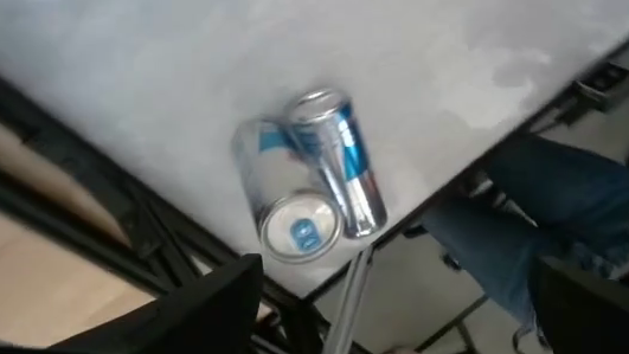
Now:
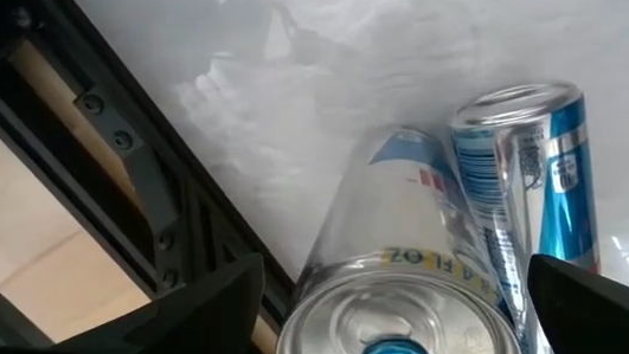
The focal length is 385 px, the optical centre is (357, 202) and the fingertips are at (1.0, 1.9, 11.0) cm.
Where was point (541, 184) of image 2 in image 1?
[340, 144]
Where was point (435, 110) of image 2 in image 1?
[277, 108]
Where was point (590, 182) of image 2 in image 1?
[361, 138]
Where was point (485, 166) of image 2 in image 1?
[312, 139]
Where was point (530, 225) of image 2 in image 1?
[338, 164]
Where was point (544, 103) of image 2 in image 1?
[334, 106]
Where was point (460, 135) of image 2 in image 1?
[296, 125]
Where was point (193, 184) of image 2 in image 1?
[129, 183]
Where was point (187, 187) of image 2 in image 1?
[128, 187]
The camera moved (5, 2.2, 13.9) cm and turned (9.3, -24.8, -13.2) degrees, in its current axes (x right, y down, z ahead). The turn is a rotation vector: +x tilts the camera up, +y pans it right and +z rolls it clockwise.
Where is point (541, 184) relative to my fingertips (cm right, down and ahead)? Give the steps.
Same point in image 1: (340, 144)
Lens distortion: small
Corrected for the turn = (340, 144) rotated by (-9.3, 24.8, 13.2) degrees = (520, 223)
Shift in y = 223 - 184 = 39 px
Pixels from centre = 223 - 202 = 21 px
Depth = (focal length * move down - pixels from centre * move ahead) / shift = (385 * 2.2 - 21 * 13.9) / 39 = (847 - 291.9) / 39 = 555.1 / 39 = 14.2 cm
Right of the camera = (x - centre x) * depth / focal length = (541 - 357) * 14.2 / 385 = 6.8 cm
Down from the camera = (y - centre y) * depth / focal length = (184 - 202) * 14.2 / 385 = -0.7 cm
Offset = (right, down, depth) - fingertips = (6.8, -0.7, 14.2) - (1.0, 1.9, 11.0) = (5.8, -2.6, 3.2) cm
Would closing now pinch that exact spot? no
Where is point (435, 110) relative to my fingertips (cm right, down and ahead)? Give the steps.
Same point in image 1: (277, 108)
Lens distortion: small
Corrected for the turn = (277, 108) rotated by (-9.3, 24.8, 13.2) degrees = (461, 176)
Shift in y = 176 - 110 = 66 px
Pixels from centre = 176 - 202 = -26 px
Depth = (focal length * move down - pixels from centre * move ahead) / shift = (385 * 2.2 - (-26) * 13.9) / 66 = (847 - (-361.4)) / 66 = 1208.4 / 66 = 18.3 cm
Right of the camera = (x - centre x) * depth / focal length = (435 - 357) * 18.3 / 385 = 3.7 cm
Down from the camera = (y - centre y) * depth / focal length = (110 - 202) * 18.3 / 385 = -4.4 cm
Offset = (right, down, depth) - fingertips = (3.7, -4.4, 18.3) - (1.0, 1.9, 11.0) = (2.7, -6.3, 7.3) cm
Would closing now pinch that exact spot? no
